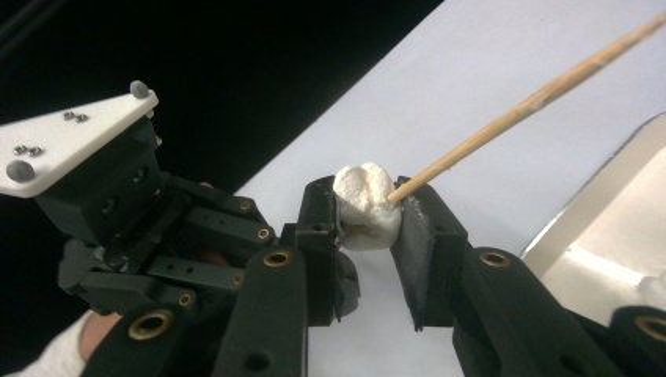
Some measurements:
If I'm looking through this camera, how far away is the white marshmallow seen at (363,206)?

3.7 inches

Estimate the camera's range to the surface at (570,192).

8.1 inches

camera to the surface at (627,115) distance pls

8.5 inches

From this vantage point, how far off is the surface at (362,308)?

9.2 inches

